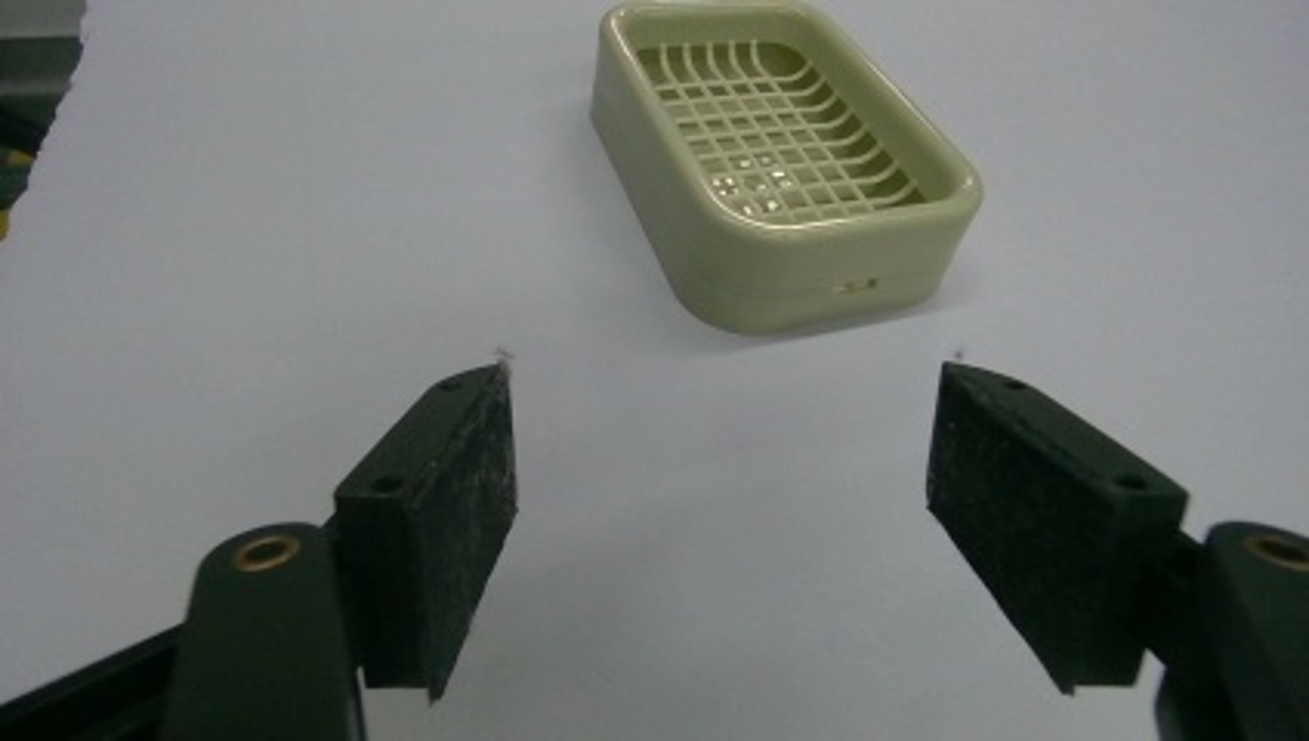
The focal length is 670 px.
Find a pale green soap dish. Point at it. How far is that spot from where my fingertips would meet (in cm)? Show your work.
Where the fingertips would meet: pixel (715, 409), depth ≈ 11.2 cm
Pale green soap dish: pixel (807, 192), depth ≈ 19.7 cm
Ahead = object depth - fingertip depth = 19.7 - 11.2 = 8.5 cm
Right of the fingertips ≈ 3.5 cm
Down from the fingertips ≈ -5.9 cm
Straight-line distance = √(ahead² + right² + down²) = √(8.5² + 3.5² + (-5.9)²) = 10.9 cm
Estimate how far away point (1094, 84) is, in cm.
29.6
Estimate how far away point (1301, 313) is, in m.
0.213
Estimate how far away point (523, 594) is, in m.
0.131
